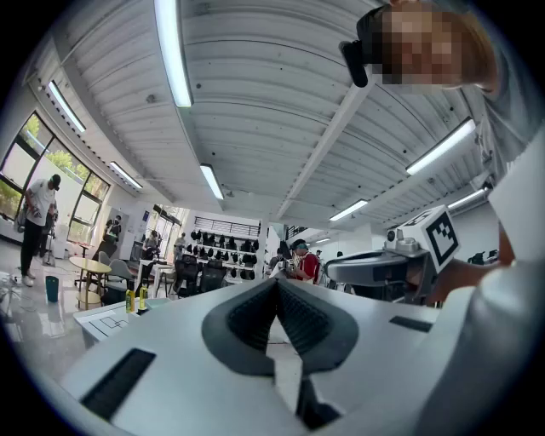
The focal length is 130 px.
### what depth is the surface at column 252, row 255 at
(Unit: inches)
I'd estimate 137.8 inches.

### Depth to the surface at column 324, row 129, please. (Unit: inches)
Depth: 57.6 inches.

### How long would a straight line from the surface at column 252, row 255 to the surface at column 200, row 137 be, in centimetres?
I get 301.8 centimetres.

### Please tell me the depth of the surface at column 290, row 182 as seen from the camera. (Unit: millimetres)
Estimated at 2720 millimetres.

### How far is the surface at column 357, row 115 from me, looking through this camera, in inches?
The depth is 45.6 inches.

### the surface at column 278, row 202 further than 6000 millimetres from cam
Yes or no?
no

